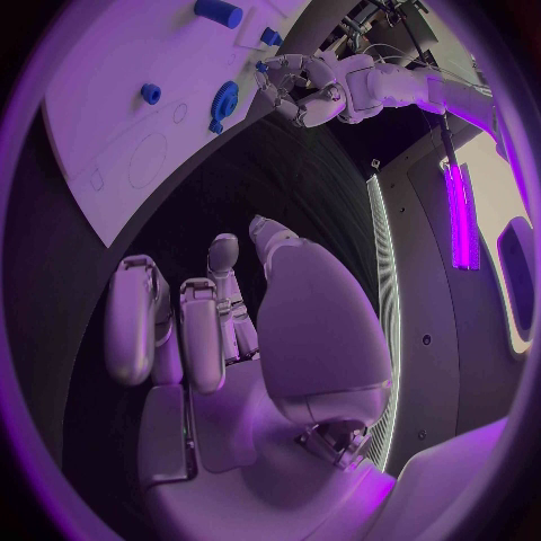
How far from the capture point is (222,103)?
7.13 inches

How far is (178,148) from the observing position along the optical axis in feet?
0.585

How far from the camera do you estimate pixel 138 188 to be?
0.145m

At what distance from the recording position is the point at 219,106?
0.180 m

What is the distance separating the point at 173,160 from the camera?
18.5 cm

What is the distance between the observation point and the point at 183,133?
165 millimetres

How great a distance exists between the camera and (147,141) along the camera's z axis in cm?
11.4
